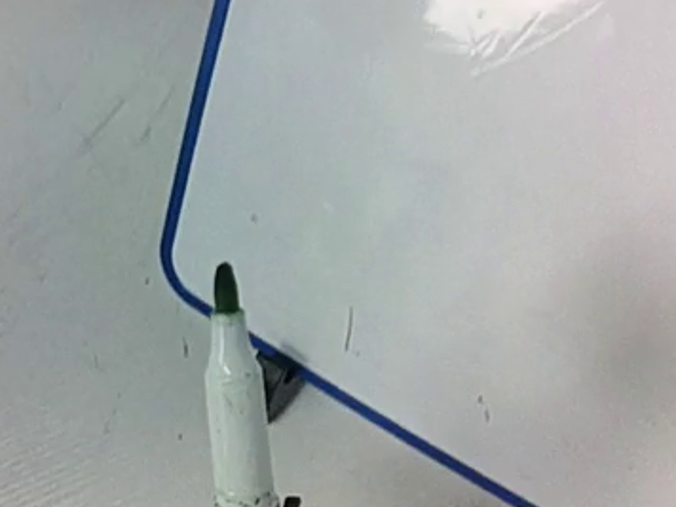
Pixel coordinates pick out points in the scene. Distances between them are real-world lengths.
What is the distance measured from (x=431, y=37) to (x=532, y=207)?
0.059 metres

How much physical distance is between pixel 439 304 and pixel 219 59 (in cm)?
11.4

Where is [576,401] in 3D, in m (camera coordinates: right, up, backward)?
(0.081, -0.050, -0.208)

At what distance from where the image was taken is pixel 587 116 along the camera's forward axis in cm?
17.4

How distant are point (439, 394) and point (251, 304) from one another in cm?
8.1

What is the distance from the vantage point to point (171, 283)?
0.884ft

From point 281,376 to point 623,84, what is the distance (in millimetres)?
162

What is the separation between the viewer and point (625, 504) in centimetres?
21.2

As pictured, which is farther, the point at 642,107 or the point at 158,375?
the point at 158,375

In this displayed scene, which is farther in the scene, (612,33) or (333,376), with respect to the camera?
(333,376)

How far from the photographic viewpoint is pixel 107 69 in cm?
36.2

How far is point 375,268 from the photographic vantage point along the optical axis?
0.735 feet

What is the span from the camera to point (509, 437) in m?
0.224

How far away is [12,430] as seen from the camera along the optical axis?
26.1 cm

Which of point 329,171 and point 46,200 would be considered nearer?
point 329,171

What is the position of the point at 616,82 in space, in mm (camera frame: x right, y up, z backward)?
(78, 46, -167)

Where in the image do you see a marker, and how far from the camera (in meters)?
(234,409), 0.086 meters

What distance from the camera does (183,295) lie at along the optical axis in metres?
0.269
